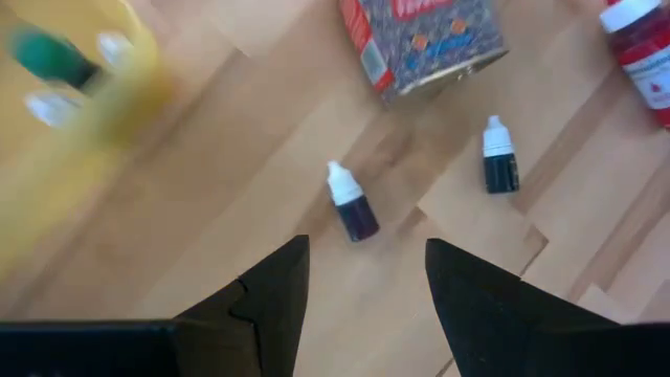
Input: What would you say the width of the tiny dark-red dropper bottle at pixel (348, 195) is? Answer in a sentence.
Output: It measures about 0.018 m.
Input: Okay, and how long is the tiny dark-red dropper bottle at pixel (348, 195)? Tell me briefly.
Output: around 0.049 m
